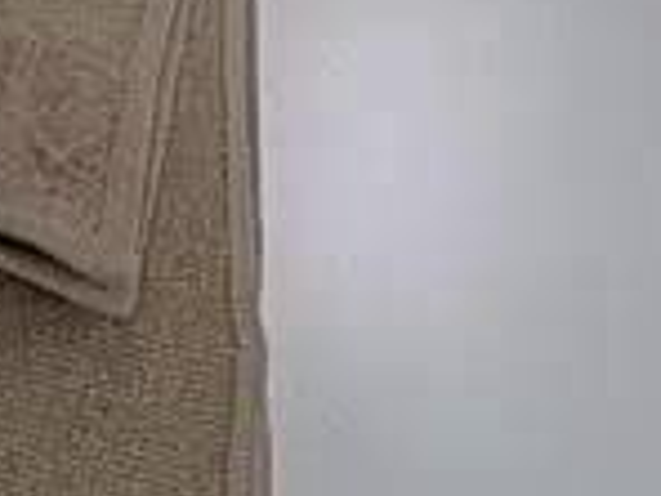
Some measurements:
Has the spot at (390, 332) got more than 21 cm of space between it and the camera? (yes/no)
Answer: yes
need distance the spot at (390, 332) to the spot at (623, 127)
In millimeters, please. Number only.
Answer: 148
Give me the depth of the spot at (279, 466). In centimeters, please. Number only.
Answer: 24.2
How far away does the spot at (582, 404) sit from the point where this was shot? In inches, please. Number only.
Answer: 12.2
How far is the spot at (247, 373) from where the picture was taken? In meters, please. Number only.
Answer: 0.234
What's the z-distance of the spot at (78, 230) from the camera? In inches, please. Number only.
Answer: 8.3
